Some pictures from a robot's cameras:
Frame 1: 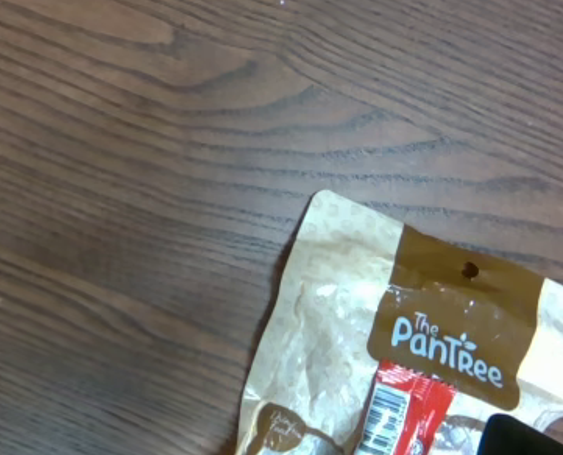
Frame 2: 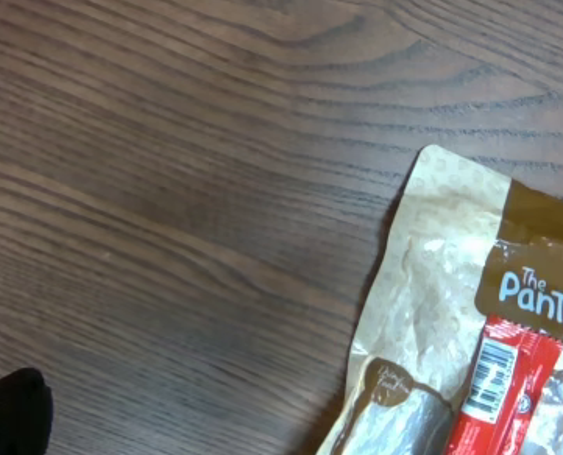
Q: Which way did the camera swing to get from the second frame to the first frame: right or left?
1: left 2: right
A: 2
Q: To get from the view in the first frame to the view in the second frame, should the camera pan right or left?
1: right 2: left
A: 2
